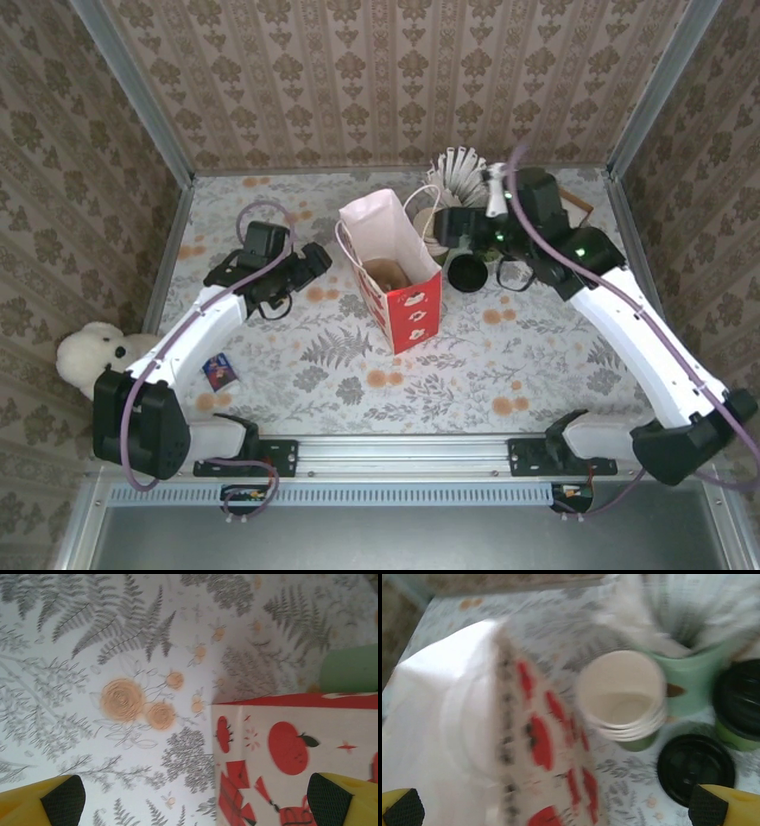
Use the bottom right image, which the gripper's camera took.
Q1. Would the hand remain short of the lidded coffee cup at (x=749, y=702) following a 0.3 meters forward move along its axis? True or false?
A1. False.

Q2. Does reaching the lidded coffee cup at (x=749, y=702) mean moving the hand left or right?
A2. The side of the gripper that the lidded coffee cup at (x=749, y=702) is on is the right.

